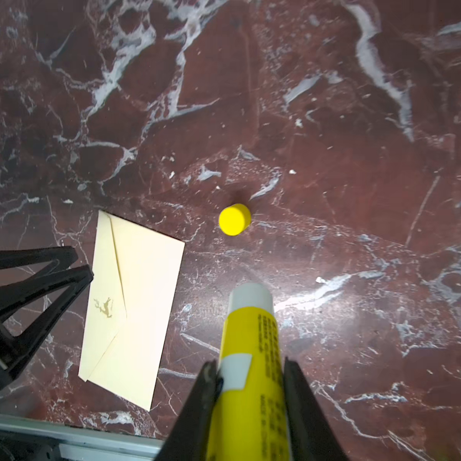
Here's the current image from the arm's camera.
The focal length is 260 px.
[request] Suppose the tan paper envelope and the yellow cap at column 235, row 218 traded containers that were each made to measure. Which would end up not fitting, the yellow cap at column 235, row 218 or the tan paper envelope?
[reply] the tan paper envelope
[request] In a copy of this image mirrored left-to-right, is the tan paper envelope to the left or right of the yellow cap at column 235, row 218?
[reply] right
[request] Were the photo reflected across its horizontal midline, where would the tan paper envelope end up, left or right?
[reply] left
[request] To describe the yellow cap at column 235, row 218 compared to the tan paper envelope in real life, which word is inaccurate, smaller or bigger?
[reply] bigger
